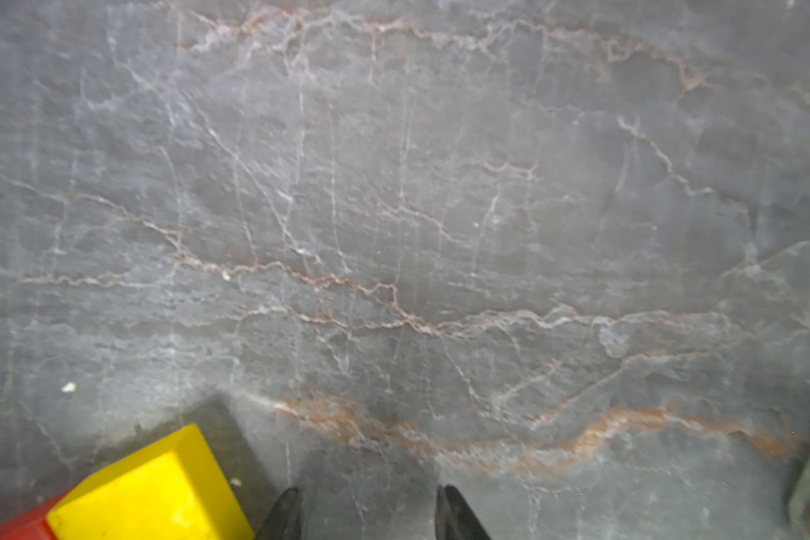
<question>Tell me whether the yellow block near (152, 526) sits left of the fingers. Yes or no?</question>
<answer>Yes</answer>
